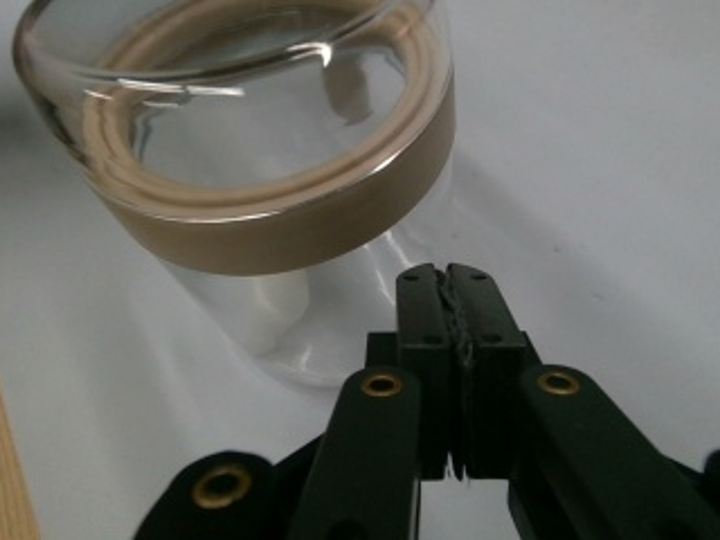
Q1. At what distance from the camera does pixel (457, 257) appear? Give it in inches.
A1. around 7.0 in

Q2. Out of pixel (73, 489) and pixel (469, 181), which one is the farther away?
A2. pixel (469, 181)

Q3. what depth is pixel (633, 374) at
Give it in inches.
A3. around 5.8 in

